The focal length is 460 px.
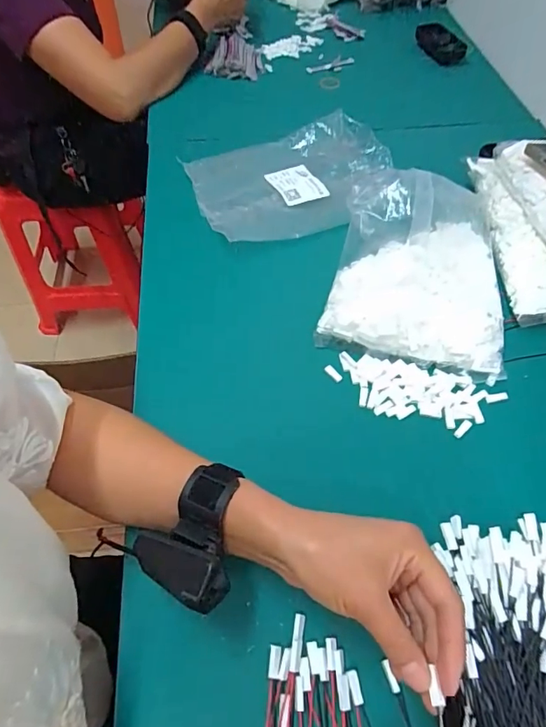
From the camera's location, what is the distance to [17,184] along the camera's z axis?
1.004 meters

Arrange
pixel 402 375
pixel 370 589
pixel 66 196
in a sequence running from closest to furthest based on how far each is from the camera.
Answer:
pixel 370 589 < pixel 402 375 < pixel 66 196

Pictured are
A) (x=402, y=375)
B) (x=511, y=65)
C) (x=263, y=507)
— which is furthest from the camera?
(x=511, y=65)

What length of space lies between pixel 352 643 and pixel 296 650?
0.132 ft

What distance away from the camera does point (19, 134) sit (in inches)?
35.15

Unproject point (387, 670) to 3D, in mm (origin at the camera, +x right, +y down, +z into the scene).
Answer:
(78, 213, 319)

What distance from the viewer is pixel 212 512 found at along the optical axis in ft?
1.003

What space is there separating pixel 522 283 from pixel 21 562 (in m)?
0.515

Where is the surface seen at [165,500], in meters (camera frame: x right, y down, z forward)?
(-0.080, 0.102, 0.335)

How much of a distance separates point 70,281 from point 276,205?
0.873m

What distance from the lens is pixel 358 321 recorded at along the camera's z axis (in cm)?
45.4

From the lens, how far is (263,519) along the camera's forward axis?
29.6 cm

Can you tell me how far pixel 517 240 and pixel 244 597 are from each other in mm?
459

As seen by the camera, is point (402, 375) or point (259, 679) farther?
point (402, 375)

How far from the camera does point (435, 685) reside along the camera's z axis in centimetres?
25.9

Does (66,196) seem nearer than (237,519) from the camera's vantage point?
No

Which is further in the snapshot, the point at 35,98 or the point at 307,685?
the point at 35,98

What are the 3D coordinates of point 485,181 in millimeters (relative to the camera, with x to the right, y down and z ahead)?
(260, -222, 570)

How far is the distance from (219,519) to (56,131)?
867 millimetres

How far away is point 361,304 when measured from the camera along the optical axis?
0.461 m

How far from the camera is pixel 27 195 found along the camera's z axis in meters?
1.021

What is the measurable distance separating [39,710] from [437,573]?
233mm

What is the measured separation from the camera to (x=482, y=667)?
12.22 inches
